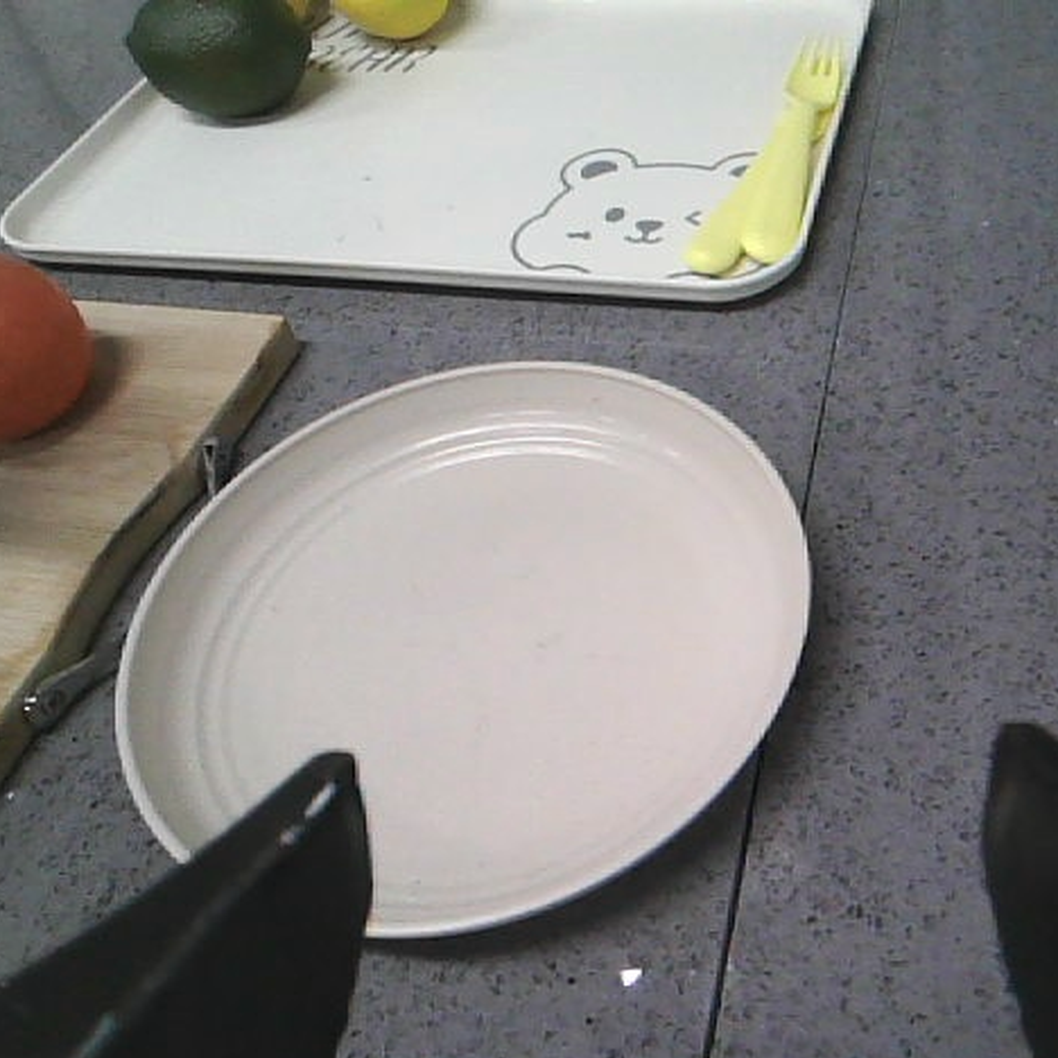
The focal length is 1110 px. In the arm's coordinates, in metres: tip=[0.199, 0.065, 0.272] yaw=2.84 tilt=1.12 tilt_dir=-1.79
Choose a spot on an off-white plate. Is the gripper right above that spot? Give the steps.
Off-white plate: at (516, 582)
Where the gripper would land: below the image
Error right in the image ~ -0.079 m
Error up in the image ~ 0.168 m
Image right, in the arm's axes = (cos(yaw), sin(yaw)) = (cos(2.84), sin(2.84)) = (-0.955, 0.297)
Image up, in the arm's axes = (-sin(yaw), cos(yaw)) = (-0.297, -0.955)
Move = error right * image right + error up * image up = -0.079 * (-0.955, 0.297) + 0.168 * (-0.297, -0.955) = (0.026, -0.184) m
Target = tip + move = (0.199, 0.065) + (0.026, -0.184) = (0.225, -0.119) m
Length of the move = sqrt(0.026**2 + (-0.184)**2) = 0.186 m
Lined up (within 0.02 m)? 0.186 >= 0.02, so no
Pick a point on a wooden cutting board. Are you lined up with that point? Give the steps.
Wooden cutting board: at (57, 509)
Where the gripper would land: below the image
Error right in the image ~ -0.237 m
Error up in the image ~ 0.206 m
Image right, in the arm's axes = (cos(yaw), sin(yaw)) = (cos(2.84), sin(2.84)) = (-0.955, 0.297)
Image up, in the arm's axes = (-sin(yaw), cos(yaw)) = (-0.297, -0.955)
Move = error right * image right + error up * image up = -0.237 * (-0.955, 0.297) + 0.206 * (-0.297, -0.955) = (0.165, -0.267) m
Target = tip + move = (0.199, 0.065) + (0.165, -0.267) = (0.364, -0.202) m
Length of the move = sqrt(0.165**2 + (-0.267)**2) = 0.314 m
Lined up (within 0.02 m)? 0.314 >= 0.02, so no
